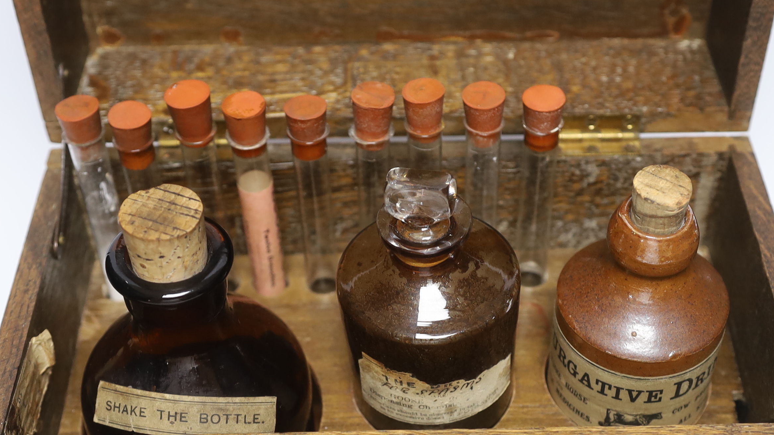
(1) Can I get the width of the paper-wrapped test tube at column 255, row 189 in centimeters?
Solution: The paper-wrapped test tube at column 255, row 189: about 1.7 centimetres.
(2) teleop here, will the cork stopper at column 164, row 233 fit between the pads at 1.4 centimetres open? Write 1 for yes and 0 for no.
Solution: 0
(3) Tell me the width of the glass test tube at column 200, row 148 in the real world. I need it in centimeters.
Solution: Roughly 1.5 centimetres.
(4) I need the actual distance from the cork stopper at column 164, row 233 to the paper-wrapped test tube at column 255, row 189, not the on-screen one. I need it in centimeters.
Solution: The distance is about 16.0 centimetres.
